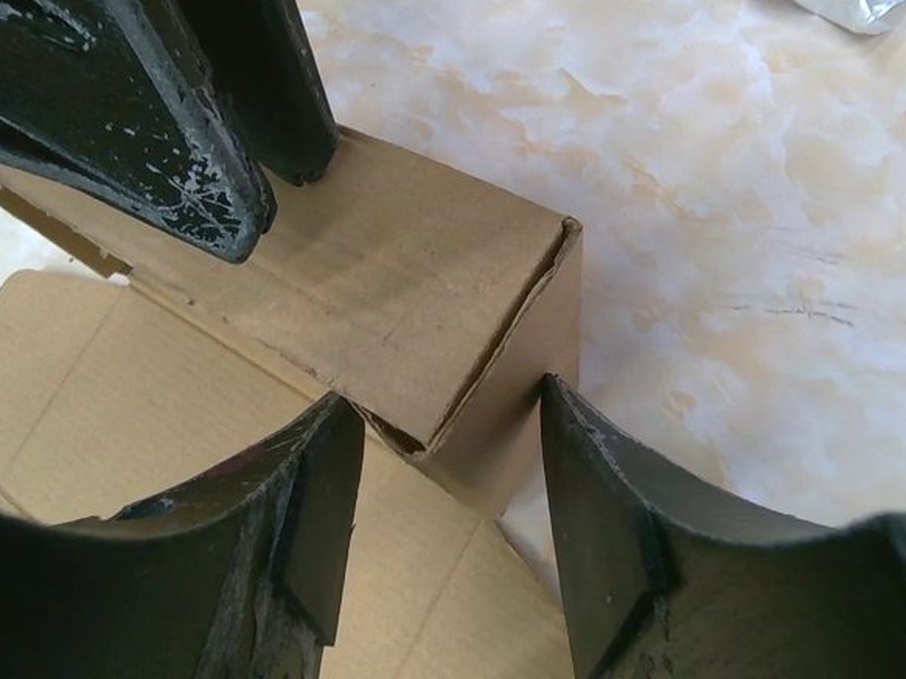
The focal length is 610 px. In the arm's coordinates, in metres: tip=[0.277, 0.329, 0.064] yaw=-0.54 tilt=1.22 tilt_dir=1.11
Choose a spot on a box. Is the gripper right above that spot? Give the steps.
Box: at (404, 283)
Where the gripper would land: (454, 393)
Error right in the image ≈ 0.001 m
Error up in the image ≈ 0.012 m
Image right, in the arm's axes = (cos(yaw), sin(yaw)) = (cos(-0.54), sin(-0.54)) = (0.858, -0.514)
Image up, in the arm's axes = (-sin(yaw), cos(yaw)) = (0.514, 0.858)
Move = error right * image right + error up * image up = 0.001 * (0.858, -0.514) + 0.012 * (0.514, 0.858) = (0.007, 0.010) m
Target = tip + move = (0.277, 0.329) + (0.007, 0.010) = (0.284, 0.339) m
Length of the move = sqrt(0.007^2 + 0.010^2) = 0.012 m
Lined up (within 0.02 m)? 0.012 < 0.02, so yes
